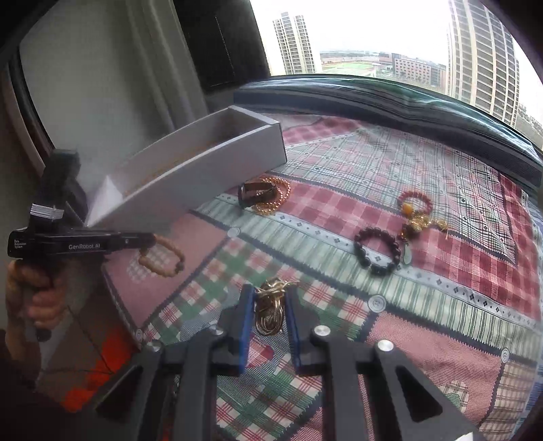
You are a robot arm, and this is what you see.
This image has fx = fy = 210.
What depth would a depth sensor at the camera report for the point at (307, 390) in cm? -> About 17.2 cm.
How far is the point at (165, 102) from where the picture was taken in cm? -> About 82.1 cm.
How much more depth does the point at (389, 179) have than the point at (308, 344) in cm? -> About 27.4 cm.
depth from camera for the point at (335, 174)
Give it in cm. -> About 38.5 cm.
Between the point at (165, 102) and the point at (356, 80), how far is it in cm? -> About 90.0 cm.
